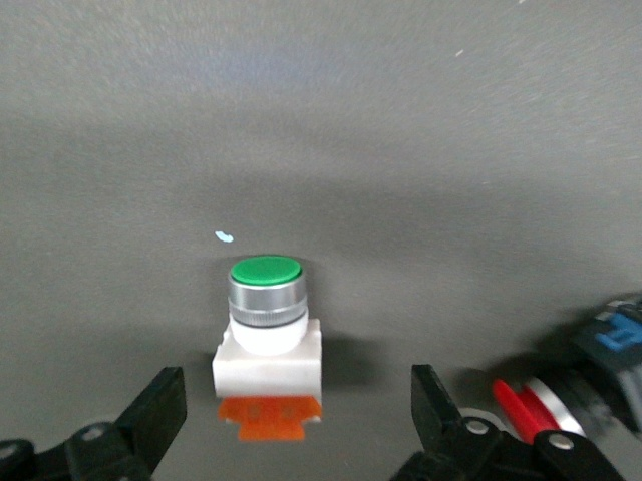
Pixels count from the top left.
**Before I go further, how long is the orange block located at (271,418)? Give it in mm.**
Roughly 32mm

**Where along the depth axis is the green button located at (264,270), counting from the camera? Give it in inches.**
Roughly 5.3in

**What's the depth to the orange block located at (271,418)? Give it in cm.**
Roughly 13.7cm

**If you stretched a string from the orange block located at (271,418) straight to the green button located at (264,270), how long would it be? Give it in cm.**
Roughly 5.3cm

